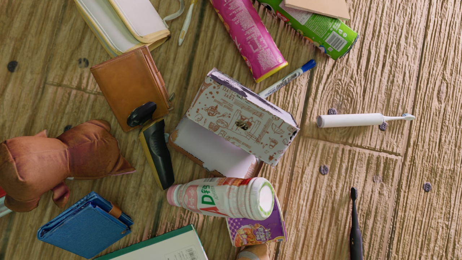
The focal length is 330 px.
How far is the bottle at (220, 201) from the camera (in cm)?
57.2
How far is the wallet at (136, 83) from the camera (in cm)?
59.9
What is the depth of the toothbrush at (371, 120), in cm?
70.4
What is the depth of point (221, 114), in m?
0.524
